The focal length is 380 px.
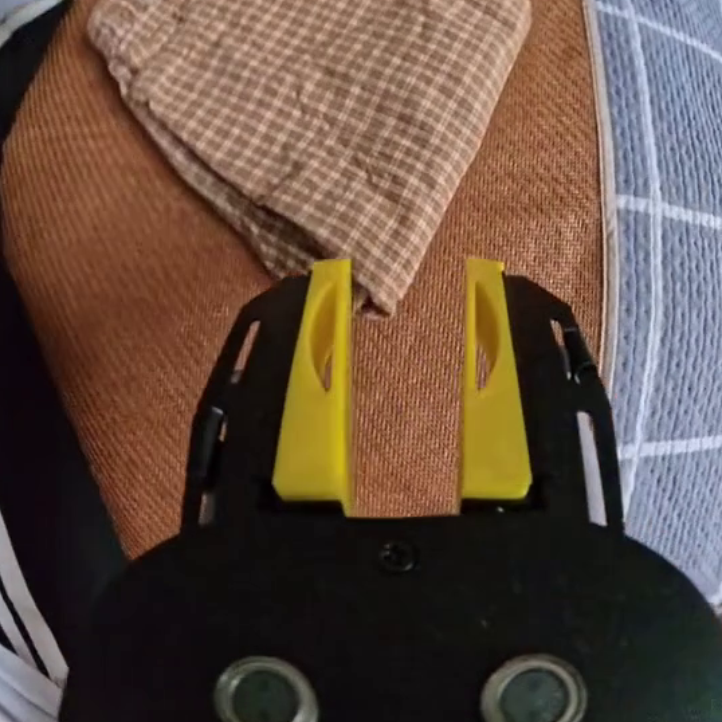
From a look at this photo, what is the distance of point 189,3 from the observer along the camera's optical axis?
0.641 feet

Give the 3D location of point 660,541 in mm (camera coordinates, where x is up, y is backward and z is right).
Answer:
(-182, -256, 252)

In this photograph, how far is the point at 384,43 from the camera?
7.73 inches

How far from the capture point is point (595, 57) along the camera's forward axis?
0.624 feet

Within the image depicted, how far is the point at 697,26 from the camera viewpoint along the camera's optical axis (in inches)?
6.45

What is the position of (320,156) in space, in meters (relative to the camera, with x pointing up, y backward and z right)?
(0.127, -0.216, -0.030)

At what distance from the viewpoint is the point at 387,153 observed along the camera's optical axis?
0.693ft

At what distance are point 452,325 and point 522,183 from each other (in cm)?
11.0

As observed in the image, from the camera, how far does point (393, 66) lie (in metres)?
0.199

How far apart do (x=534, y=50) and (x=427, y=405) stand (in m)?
0.281

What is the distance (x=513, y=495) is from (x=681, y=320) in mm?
269

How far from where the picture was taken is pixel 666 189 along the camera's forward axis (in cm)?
20.4

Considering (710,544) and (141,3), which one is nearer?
(141,3)

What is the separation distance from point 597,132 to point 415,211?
6.24 inches

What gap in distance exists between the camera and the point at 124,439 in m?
0.271

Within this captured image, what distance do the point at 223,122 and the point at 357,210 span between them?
11.4cm

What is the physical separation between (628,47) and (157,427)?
1.597 feet

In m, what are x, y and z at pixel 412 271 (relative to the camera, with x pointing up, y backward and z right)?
(0.054, -0.225, 0.031)

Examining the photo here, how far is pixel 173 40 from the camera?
204 millimetres
